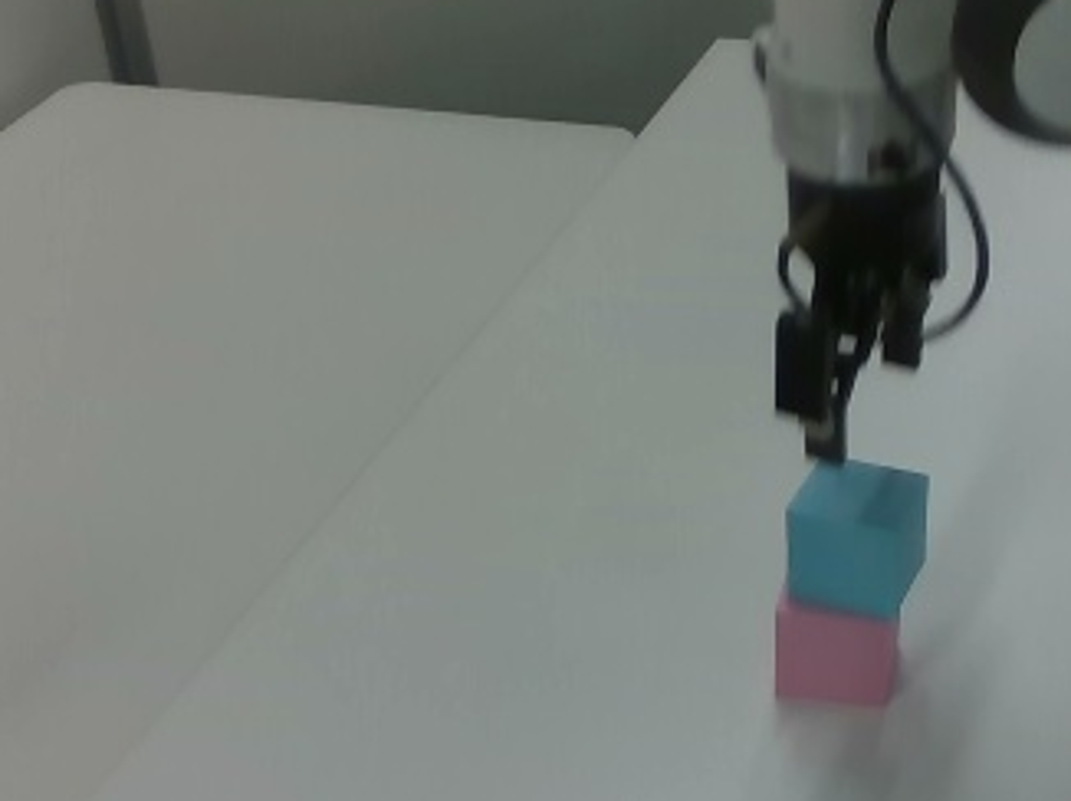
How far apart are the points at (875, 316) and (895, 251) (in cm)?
4.3
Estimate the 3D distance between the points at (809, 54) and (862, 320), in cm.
15.3
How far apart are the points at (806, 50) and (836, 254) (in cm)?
10.9
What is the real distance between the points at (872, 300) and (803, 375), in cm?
5.5
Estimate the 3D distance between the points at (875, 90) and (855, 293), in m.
0.119
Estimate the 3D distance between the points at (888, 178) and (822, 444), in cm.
14.7
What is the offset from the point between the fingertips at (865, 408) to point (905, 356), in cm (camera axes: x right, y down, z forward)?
2.4, -3.1, 2.1
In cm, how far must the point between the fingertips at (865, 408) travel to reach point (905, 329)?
5.0
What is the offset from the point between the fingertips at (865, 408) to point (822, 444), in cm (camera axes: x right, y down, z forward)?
-2.8, 2.3, -4.7
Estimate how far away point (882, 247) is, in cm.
96.4
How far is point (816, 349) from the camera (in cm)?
97.3
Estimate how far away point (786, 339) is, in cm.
97.9
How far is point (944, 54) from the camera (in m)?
0.913
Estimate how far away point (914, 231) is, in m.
0.965
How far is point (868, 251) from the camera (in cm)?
96.4
